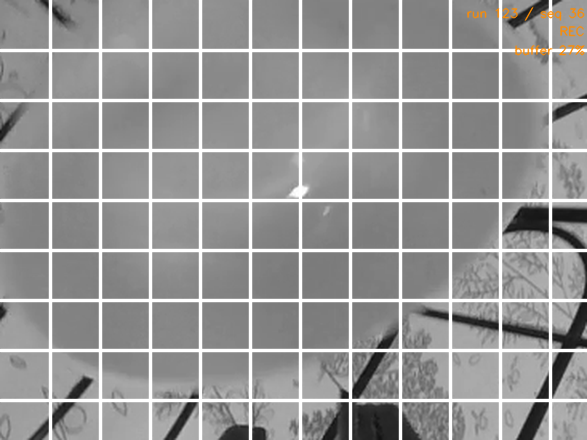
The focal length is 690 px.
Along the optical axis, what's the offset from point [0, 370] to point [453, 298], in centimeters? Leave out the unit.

10.4

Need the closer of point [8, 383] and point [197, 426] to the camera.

point [8, 383]

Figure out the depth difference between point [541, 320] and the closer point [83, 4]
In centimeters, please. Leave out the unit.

12.7

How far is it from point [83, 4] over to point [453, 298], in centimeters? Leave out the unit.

18.6

